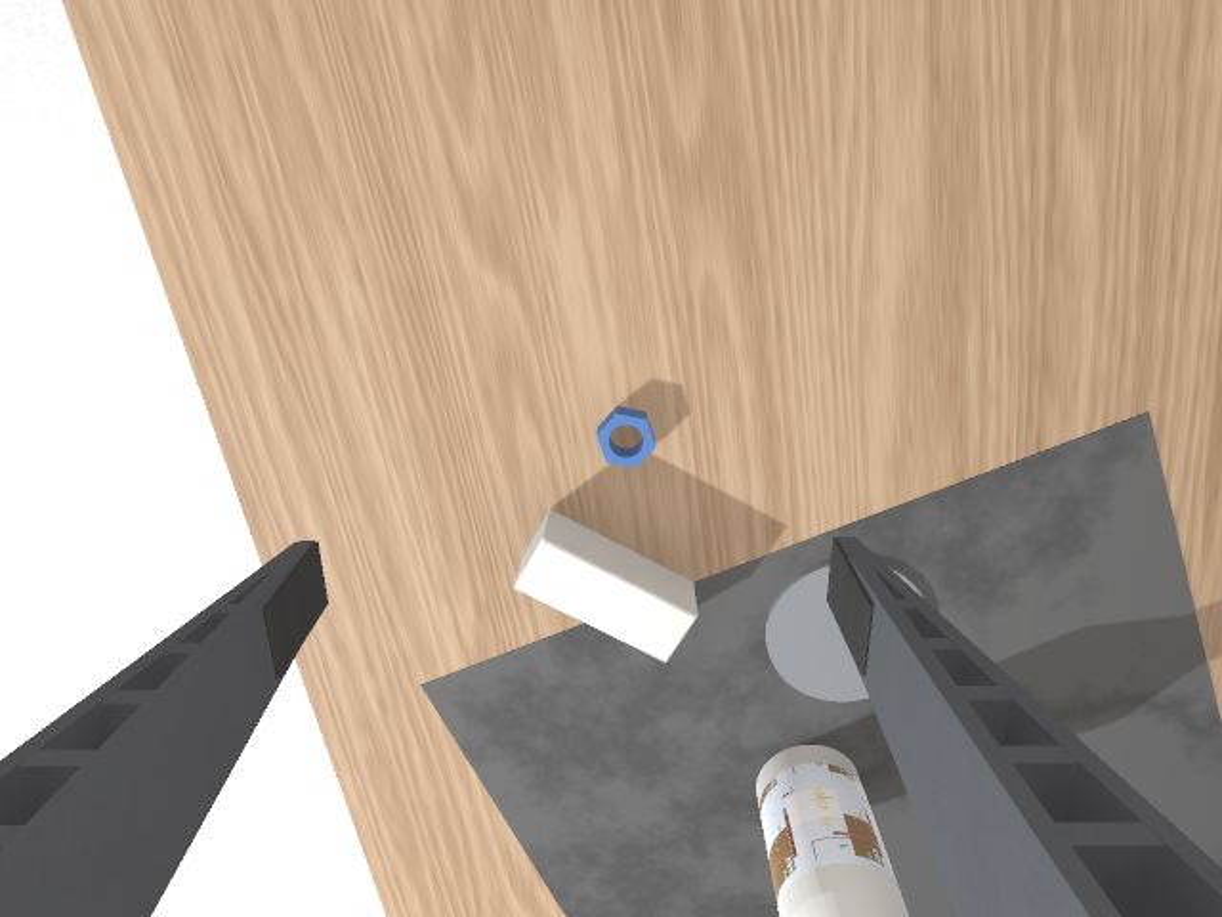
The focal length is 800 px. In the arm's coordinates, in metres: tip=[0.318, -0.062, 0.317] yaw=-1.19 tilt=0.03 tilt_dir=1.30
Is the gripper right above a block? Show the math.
Block: at (608, 587)
Spot straight below the gripper: (610, 340)
Offset right in the image ≈ -0.002 m
Offset up in the image ≈ -0.115 m
Image right, in the arm's axes = (cos(yaw), sin(yaw)) = (cos(-1.19), sin(-1.19)) = (0.372, -0.928)
Image up, in the arm's axes = (-sin(yaw), cos(yaw)) = (0.928, 0.372)
Move = offset right × image right + offset up × image up = -0.002 × (0.372, -0.928) + (-0.115) × (0.928, 0.372) = (-0.107, -0.041) m
Goal = tip + move = (0.318, -0.062) + (-0.107, -0.041) = (0.211, -0.103) m
Distance to move = √((-0.107)² + (-0.041)²) = 0.115 m
Lined up (within 0.02 m)? 0.115 ≥ 0.02, so no
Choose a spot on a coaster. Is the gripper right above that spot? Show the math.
Coaster: at (814, 640)
Spot straight below the gripper: (610, 340)
Offset right in the image ≈ 0.108 m
Offset up in the image ≈ -0.165 m
Image right, in the arm's axes = (cos(yaw), sin(yaw)) = (cos(-1.19), sin(-1.19)) = (0.372, -0.928)
Image up, in the arm's axes = (-sin(yaw), cos(yaw)) = (0.928, 0.372)
Move = offset right × image right + offset up × image up = 0.108 × (0.372, -0.928) + (-0.165) × (0.928, 0.372) = (-0.113, -0.162) m
Goal = tip + move = (0.318, -0.062) + (-0.113, -0.162) = (0.205, -0.224) m
Distance to move = √((-0.113)² + (-0.162)²) = 0.198 m
Lined up (within 0.02 m)? 0.198 ≥ 0.02, so no
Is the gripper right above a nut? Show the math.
Nut: at (623, 453)
Spot straight below the gripper: (610, 340)
Offset right in the image ≈ 0.006 m
Offset up in the image ≈ -0.055 m
Image right, in the arm's axes = (cos(yaw), sin(yaw)) = (cos(-1.19), sin(-1.19)) = (0.372, -0.928)
Image up, in the arm's axes = (-sin(yaw), cos(yaw)) = (0.928, 0.372)
Move = offset right × image right + offset up × image up = 0.006 × (0.372, -0.928) + (-0.055) × (0.928, 0.372) = (-0.049, -0.026) m
Goal = tip + move = (0.318, -0.062) + (-0.049, -0.026) = (0.269, -0.088) m
Distance to move = √((-0.049)² + (-0.026)²) = 0.055 m
Lined up (within 0.02 m)? 0.055 ≥ 0.02, so no
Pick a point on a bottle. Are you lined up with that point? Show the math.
Bottle: at (823, 837)
Spot straight below the gripper: (610, 340)
Offset right in the image ≈ 0.106 m
Offset up in the image ≈ -0.239 m
Image right, in the arm's axes = (cos(yaw), sin(yaw)) = (cos(-1.19), sin(-1.19)) = (0.372, -0.928)
Image up, in the arm's axes = (-sin(yaw), cos(yaw)) = (0.928, 0.372)
Move = offset right × image right + offset up × image up = 0.106 × (0.372, -0.928) + (-0.239) × (0.928, 0.372) = (-0.182, -0.187) m
Goal = tip + move = (0.318, -0.062) + (-0.182, -0.187) = (0.136, -0.249) m
Distance to move = √((-0.182)² + (-0.187)²) = 0.261 m
Lined up (within 0.02 m)? 0.261 ≥ 0.02, so no
